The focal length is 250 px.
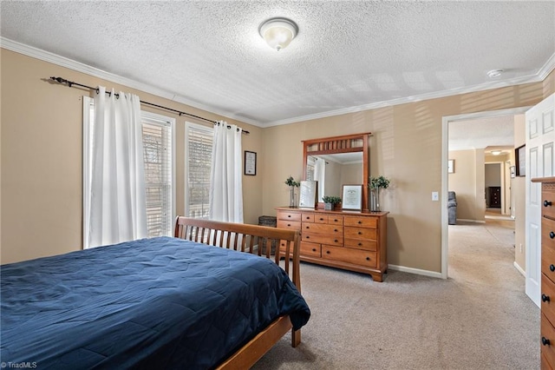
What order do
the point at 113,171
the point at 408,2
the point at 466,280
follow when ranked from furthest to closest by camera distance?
the point at 466,280
the point at 113,171
the point at 408,2

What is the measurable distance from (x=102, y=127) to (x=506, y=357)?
4089 mm

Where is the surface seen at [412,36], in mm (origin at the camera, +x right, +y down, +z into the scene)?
(1133, -1242, 2084)

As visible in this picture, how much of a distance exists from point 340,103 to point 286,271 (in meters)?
2.83

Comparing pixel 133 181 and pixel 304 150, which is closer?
pixel 133 181

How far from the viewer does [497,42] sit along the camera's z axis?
216cm

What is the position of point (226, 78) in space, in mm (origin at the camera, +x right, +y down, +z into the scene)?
(-601, -1259, 2939)

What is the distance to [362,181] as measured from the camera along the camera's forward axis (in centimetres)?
386

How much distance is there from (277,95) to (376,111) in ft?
5.11

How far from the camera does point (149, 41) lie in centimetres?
218

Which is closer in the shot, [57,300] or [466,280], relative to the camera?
[57,300]

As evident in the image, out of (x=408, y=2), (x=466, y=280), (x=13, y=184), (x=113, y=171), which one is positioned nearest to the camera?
(x=408, y=2)

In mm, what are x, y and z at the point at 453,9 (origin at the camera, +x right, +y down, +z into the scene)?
(1252, -1246, 1760)

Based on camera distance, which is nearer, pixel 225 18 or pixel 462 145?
pixel 225 18

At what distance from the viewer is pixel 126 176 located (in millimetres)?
2809

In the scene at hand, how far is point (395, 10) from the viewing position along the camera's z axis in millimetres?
1780

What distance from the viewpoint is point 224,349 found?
129cm

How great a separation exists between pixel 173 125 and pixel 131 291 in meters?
2.70

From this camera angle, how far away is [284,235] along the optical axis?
6.46ft

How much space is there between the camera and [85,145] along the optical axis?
2.62 m

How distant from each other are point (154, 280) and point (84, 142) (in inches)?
80.7

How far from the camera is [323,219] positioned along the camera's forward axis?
3.67m

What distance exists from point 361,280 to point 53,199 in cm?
356
